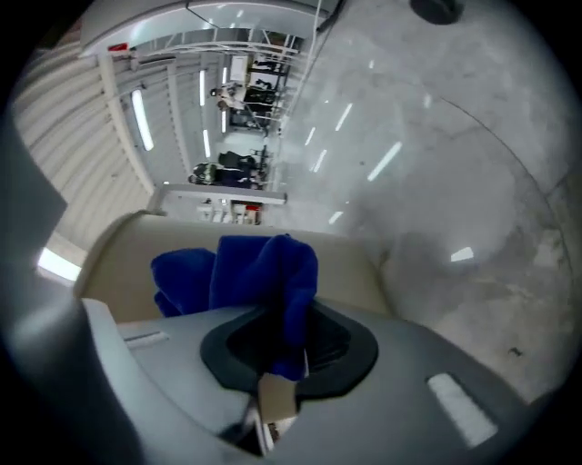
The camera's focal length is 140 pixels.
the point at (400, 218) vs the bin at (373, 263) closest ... the point at (400, 218)
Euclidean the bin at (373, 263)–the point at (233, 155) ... 3.52 m
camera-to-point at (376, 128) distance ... 0.19 m
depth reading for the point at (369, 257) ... 0.21 m
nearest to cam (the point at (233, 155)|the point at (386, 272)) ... the point at (386, 272)
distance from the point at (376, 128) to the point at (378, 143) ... 0.03 m
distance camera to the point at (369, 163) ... 0.22 m
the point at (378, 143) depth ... 0.19 m
